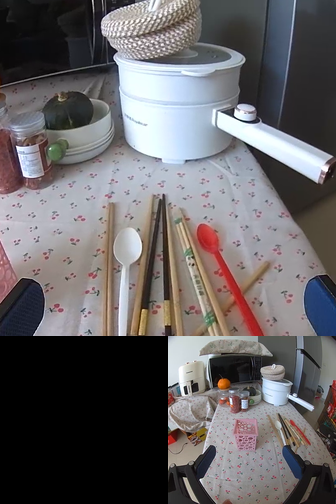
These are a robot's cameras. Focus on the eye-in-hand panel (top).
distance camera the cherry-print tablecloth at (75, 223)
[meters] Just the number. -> 0.425
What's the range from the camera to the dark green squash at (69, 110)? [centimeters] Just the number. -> 53.1
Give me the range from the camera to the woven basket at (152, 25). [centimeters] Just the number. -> 42.7
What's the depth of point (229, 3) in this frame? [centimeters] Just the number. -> 64.0
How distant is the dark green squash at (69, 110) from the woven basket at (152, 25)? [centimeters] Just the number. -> 21.6
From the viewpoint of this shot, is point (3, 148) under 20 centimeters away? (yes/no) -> No.
